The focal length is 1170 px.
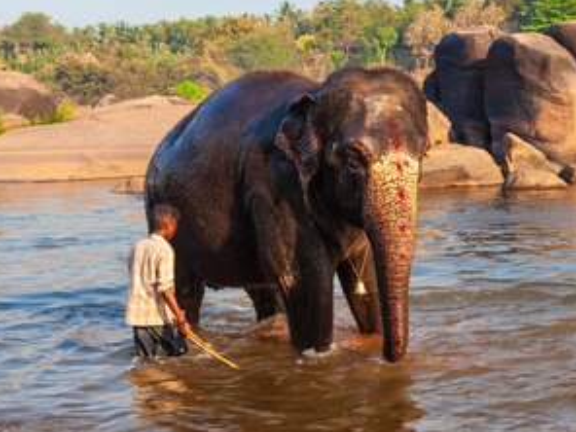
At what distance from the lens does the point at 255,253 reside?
24.5ft

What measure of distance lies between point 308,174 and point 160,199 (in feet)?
6.55

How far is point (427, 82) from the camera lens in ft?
89.1

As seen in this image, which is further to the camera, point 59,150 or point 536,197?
point 59,150

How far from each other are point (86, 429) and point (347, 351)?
1.92 meters

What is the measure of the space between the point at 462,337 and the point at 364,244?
1.85m

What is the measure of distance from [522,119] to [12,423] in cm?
1787

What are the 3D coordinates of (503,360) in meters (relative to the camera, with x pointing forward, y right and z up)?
(7.63, 1.40, -0.95)

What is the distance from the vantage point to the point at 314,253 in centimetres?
685

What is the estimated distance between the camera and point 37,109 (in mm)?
34663

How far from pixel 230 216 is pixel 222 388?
1.06 m

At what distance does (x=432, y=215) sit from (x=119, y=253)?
15.9ft

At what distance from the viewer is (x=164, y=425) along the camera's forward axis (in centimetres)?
652

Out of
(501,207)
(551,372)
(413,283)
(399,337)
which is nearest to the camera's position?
(399,337)

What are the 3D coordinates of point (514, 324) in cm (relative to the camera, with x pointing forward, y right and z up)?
(889, 173, -83)

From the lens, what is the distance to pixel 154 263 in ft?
24.6

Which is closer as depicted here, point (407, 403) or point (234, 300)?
point (407, 403)

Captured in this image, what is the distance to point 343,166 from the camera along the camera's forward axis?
20.4 feet

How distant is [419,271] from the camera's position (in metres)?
11.7

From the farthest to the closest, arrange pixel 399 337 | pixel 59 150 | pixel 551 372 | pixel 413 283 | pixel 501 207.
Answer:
pixel 59 150
pixel 501 207
pixel 413 283
pixel 551 372
pixel 399 337

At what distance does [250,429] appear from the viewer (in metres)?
6.37

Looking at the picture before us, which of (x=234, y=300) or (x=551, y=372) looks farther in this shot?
(x=234, y=300)

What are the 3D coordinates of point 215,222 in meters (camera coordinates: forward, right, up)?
(7.57, -0.46, -0.04)
